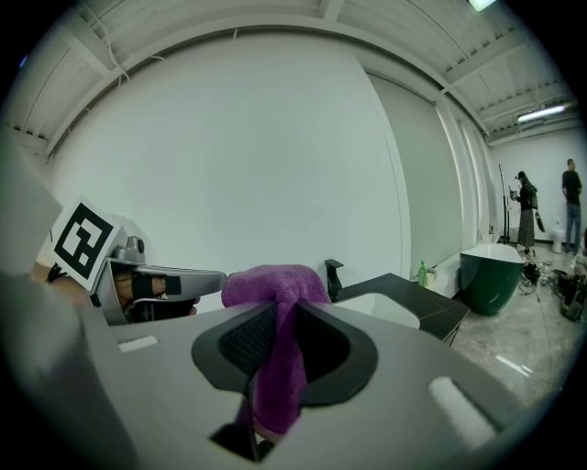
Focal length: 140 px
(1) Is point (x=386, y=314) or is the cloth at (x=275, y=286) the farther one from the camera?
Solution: point (x=386, y=314)
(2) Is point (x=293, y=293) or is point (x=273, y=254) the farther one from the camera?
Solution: point (x=273, y=254)
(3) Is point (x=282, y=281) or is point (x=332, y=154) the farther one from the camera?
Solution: point (x=332, y=154)
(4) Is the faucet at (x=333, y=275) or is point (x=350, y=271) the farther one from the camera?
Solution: point (x=350, y=271)
